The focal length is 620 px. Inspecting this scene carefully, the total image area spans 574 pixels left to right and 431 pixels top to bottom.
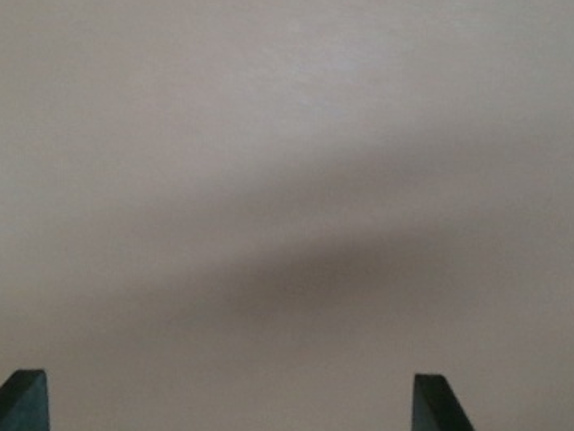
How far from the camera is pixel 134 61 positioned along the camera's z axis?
451 millimetres

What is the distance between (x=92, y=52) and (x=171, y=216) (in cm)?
13.6

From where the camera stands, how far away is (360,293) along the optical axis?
470mm

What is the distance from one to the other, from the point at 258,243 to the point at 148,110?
0.13m

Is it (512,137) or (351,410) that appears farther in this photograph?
(351,410)

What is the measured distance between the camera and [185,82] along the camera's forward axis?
1.482 feet

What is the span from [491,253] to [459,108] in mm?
108

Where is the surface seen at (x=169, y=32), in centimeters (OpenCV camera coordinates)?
(-8.6, -13.4, 44.6)

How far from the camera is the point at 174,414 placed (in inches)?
19.45

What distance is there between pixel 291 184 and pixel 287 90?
2.69 inches

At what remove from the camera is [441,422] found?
128 mm

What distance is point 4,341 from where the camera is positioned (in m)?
0.49

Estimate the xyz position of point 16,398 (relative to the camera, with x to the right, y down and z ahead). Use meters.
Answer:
(-0.058, 0.039, 0.136)

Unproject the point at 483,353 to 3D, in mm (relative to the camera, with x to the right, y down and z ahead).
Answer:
(145, 101, 472)

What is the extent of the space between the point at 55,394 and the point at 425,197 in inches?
12.78

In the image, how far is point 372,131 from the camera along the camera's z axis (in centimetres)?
45.0

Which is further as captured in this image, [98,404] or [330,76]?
[98,404]

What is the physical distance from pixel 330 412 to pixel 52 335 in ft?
0.73

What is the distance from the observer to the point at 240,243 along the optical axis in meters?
0.47

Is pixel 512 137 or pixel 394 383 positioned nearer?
pixel 512 137

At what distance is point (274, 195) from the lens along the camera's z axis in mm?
462
